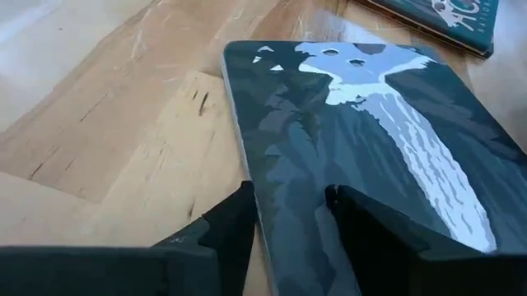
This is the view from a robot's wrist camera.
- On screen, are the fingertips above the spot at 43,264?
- yes
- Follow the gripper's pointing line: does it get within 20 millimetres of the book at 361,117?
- no
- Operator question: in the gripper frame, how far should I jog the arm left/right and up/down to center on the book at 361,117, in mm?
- 38 millimetres to the right and 25 millimetres up
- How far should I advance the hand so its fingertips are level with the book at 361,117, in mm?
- about 35 millimetres
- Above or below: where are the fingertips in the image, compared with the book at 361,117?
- below
